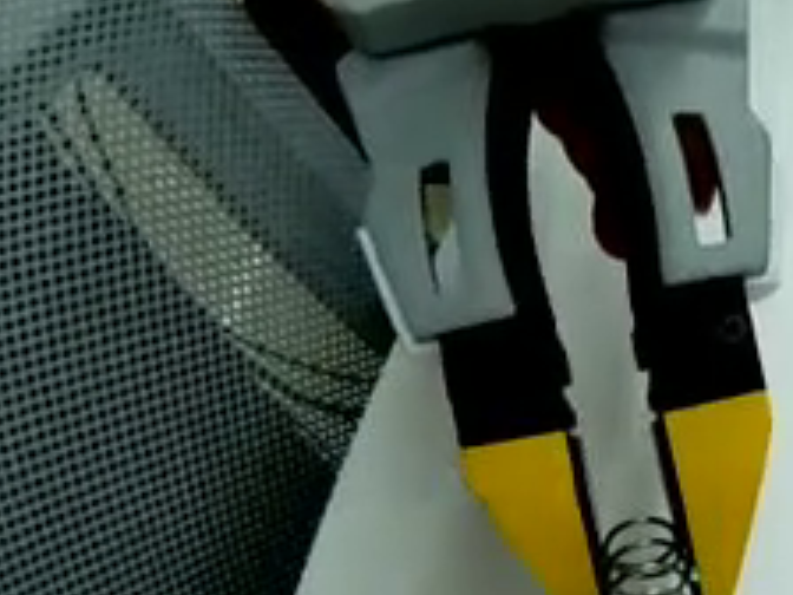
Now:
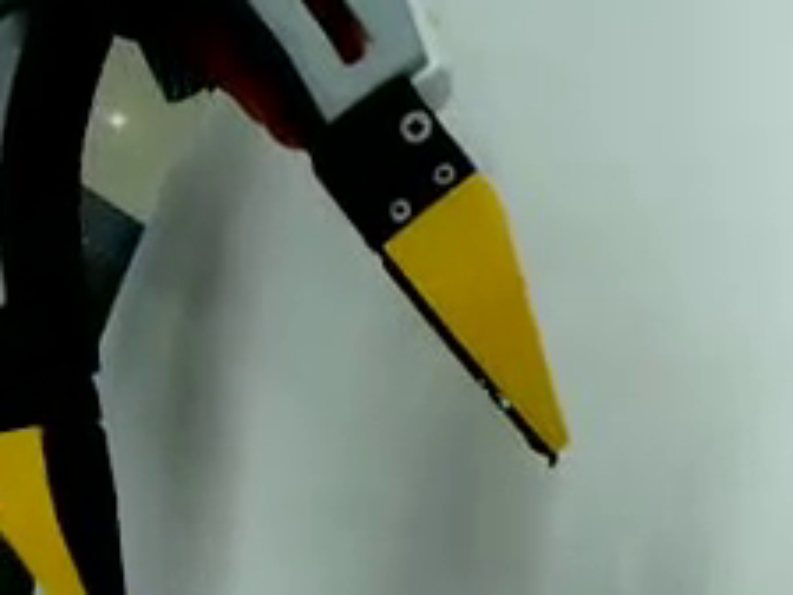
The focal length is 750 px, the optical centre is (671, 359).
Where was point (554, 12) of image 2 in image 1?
out of view
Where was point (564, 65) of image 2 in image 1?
out of view
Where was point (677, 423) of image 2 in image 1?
out of view
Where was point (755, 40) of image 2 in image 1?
out of view
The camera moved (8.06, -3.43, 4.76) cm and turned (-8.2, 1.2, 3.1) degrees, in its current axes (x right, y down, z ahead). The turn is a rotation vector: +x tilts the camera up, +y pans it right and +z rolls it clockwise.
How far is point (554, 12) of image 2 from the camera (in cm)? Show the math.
Same point in image 1: out of view, so can't triangulate
Depth ≈ 22.9 cm
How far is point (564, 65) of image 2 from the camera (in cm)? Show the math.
Same point in image 1: out of view, so can't triangulate
Depth ≈ 22.1 cm
